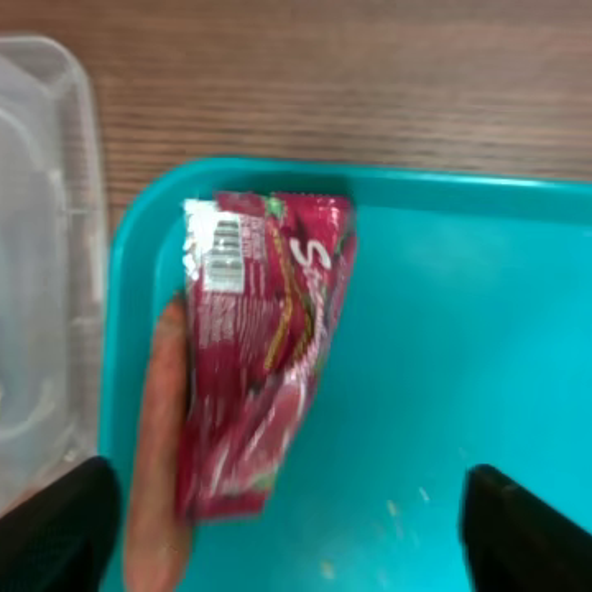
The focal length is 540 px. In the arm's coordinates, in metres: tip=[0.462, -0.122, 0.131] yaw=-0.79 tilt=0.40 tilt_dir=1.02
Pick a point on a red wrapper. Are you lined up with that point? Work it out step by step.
Red wrapper: pixel (270, 244)
Where the gripper would land: (317, 370)
Gap right in the picture ~ -0.019 m
Gap up in the picture ~ 0.047 m
Picture right, in the arm's axes = (cos(yaw), sin(yaw)) = (cos(-0.79), sin(-0.79)) = (0.704, -0.710)
Picture up, in the arm's axes = (-sin(yaw), cos(yaw)) = (0.710, 0.704)
Move = gap right * picture right + gap up * picture up = -0.019 * (0.704, -0.710) + 0.047 * (0.710, 0.704) = (0.020, 0.047) m
Target = tip + move = (0.462, -0.122) + (0.020, 0.047) = (0.482, -0.075) m
Distance to move = sqrt(0.020**2 + 0.047**2) = 0.051 m
Lined up (within 0.02 m)? 0.051 >= 0.02, so no
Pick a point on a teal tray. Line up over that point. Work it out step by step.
Teal tray: pixel (574, 346)
Where the gripper would land: (317, 370)
Gap right in the picture ~ 0.102 m
Gap up in the picture ~ 0.008 m
Picture right, in the arm's axes = (cos(yaw), sin(yaw)) = (cos(-0.79), sin(-0.79)) = (0.704, -0.710)
Picture up, in the arm's axes = (-sin(yaw), cos(yaw)) = (0.710, 0.704)
Move = gap right * picture right + gap up * picture up = 0.102 * (0.704, -0.710) + 0.008 * (0.710, 0.704) = (0.077, -0.067) m
Target = tip + move = (0.462, -0.122) + (0.077, -0.067) = (0.539, -0.189) m
Distance to move = sqrt(0.077**2 + (-0.067)**2) = 0.102 m
Already lined up (within 0.02 m)? 0.102 >= 0.02, so no
